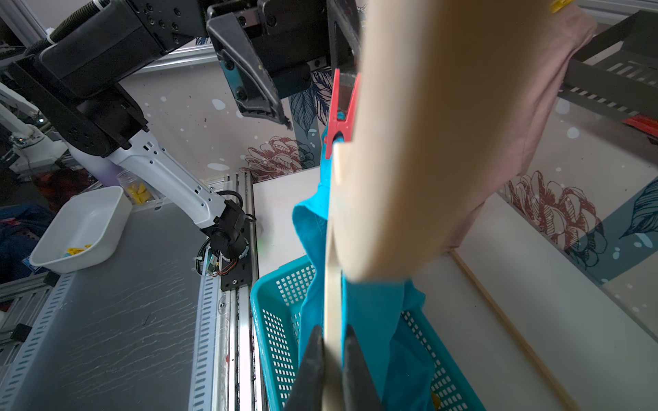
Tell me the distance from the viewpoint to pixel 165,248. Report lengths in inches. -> 25.3 inches.
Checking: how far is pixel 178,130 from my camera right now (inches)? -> 26.9 inches.
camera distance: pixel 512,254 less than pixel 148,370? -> No.
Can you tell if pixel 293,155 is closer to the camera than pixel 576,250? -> No.
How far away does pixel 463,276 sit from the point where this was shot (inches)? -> 20.8 inches.
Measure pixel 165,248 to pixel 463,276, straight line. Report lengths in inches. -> 30.5 inches.
